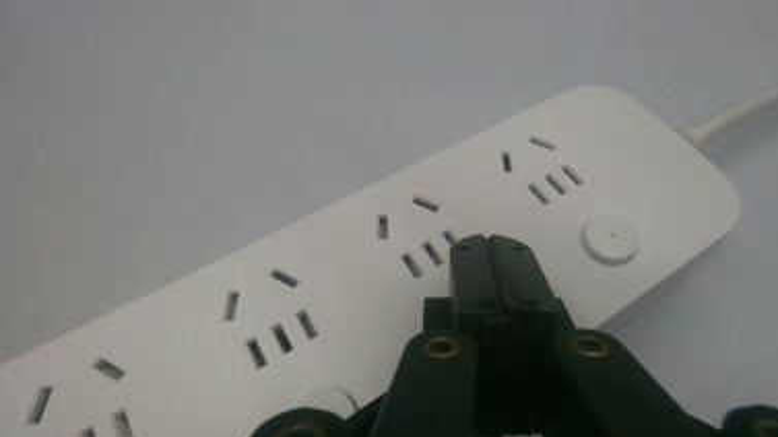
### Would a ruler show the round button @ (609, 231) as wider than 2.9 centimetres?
No

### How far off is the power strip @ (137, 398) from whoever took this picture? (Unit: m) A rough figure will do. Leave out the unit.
0.10

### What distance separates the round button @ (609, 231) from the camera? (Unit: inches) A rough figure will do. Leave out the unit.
5

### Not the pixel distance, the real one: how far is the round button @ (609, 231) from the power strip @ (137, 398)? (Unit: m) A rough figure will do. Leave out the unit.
0.12

